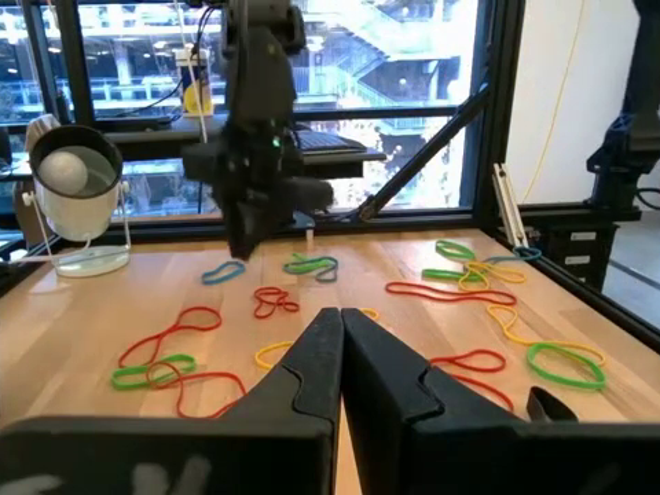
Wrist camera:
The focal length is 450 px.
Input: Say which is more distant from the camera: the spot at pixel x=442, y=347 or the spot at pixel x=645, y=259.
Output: The spot at pixel x=645, y=259.
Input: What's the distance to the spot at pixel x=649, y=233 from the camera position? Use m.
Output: 3.360 meters.
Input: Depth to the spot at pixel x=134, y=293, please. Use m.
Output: 0.555 meters.
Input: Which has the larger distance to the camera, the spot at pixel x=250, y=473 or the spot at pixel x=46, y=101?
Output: The spot at pixel x=46, y=101.
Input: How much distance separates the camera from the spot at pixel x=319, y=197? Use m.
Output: 0.449 meters.
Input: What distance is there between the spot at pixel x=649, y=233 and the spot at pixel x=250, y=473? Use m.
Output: 4.043 meters.
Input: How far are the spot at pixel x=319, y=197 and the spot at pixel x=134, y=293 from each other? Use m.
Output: 0.286 meters.
